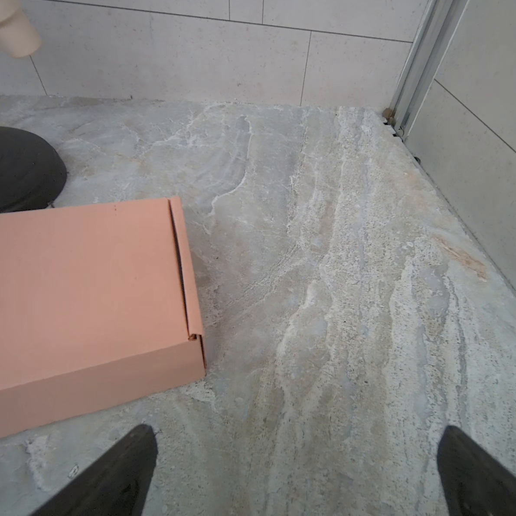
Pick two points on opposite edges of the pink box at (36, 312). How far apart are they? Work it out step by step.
Actual span ≈ 11.1 cm
Endpoints: (26, 211), (49, 423)
Span in the image = √((49 - 26)² + (423 - 211)²) = 213 px
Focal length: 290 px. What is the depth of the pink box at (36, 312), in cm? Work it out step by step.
Distance = focal length · actual span / span in the image = 290 · 11.1 / 213 = 15.1 cm
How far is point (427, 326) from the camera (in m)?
0.220
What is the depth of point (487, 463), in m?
0.074
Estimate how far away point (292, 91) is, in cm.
40.4
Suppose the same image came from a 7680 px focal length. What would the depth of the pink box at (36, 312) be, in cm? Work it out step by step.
Distance = focal length · actual span / span in the image = 7680 · 11.1 / 213 = 400.2 cm
